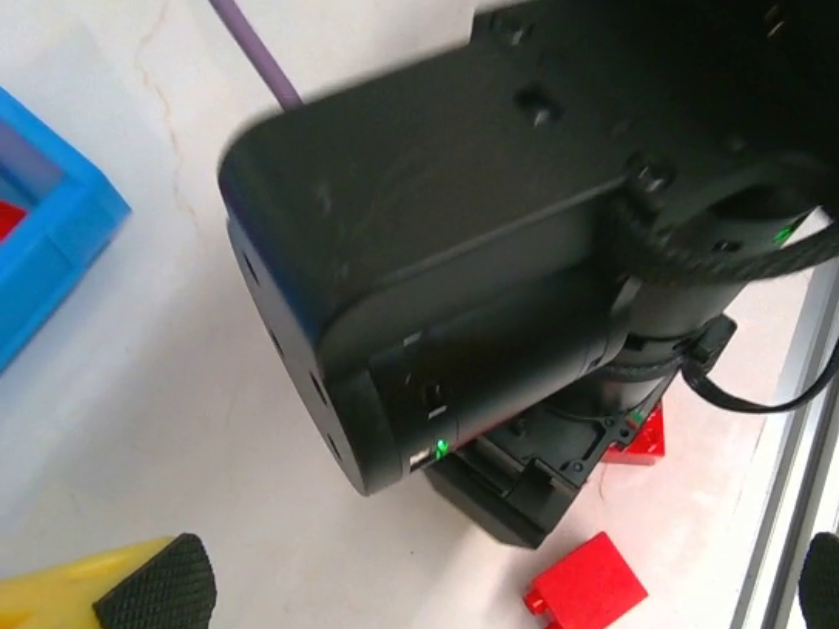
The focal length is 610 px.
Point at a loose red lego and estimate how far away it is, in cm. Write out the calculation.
Position in the image: (586, 589)
Opposite edges: (547, 620), (626, 562)
Apparent size = sqrt((626 - 547)**2 + (620 - 562)**2) = 98 px
Physical size ~ 4.0 cm
Depth = focal length * physical size / apparent size = 610 * 4.0 / 98 = 24.9 cm
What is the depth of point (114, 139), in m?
0.38
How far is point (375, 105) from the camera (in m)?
0.09
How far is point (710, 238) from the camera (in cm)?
10.9
